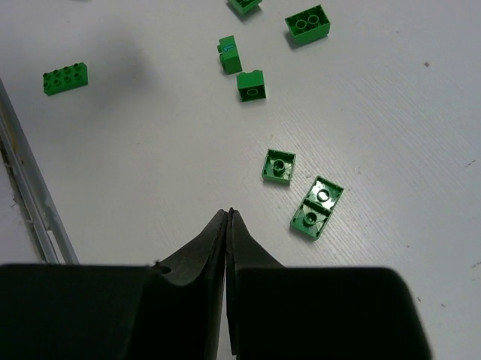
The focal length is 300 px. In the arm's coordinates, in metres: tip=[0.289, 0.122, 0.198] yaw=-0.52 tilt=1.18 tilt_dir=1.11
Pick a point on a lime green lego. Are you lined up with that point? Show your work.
Lime green lego: pixel (226, 48)
Where the gripper would land if it went straight down: (257, 246)
Gap right in the picture ≈ -0.033 m
Gap up in the picture ≈ 0.235 m
Picture right, in the arm's axes = (cos(yaw), sin(yaw)) = (cos(-0.52), sin(-0.52)) = (0.868, -0.497)
Picture up, in the arm's axes = (-sin(yaw), cos(yaw)) = (0.497, 0.868)
Move = gap right × picture right + gap up × picture up = -0.033 × (0.868, -0.497) + 0.235 × (0.497, 0.868) = (0.088, 0.220) m
New position = tip + move = (0.289, 0.122) + (0.088, 0.220) = (0.377, 0.342) m
Distance to move = √(0.088² + 0.220²) = 0.237 m
Lined up (within 0.02 m)? 0.237 ≥ 0.02, so no
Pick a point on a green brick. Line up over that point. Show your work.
Green brick: pixel (69, 78)
Where the gripper would land if it went straight down: (257, 246)
Gap right in the picture ≈ -0.261 m
Gap up in the picture ≈ 0.231 m
Picture right, in the arm's axes = (cos(yaw), sin(yaw)) = (cos(-0.52), sin(-0.52)) = (0.868, -0.497)
Picture up, in the arm's axes = (-sin(yaw), cos(yaw)) = (0.497, 0.868)
Move = gap right × picture right + gap up × picture up = -0.261 × (0.868, -0.497) + 0.231 × (0.497, 0.868) = (-0.112, 0.330) m
New position = tip + move = (0.289, 0.122) + (-0.112, 0.330) = (0.177, 0.452) m
Distance to move = √((-0.112)² + 0.330²) = 0.348 m
Already lined up (within 0.02 m)? 0.348 ≥ 0.02, so no
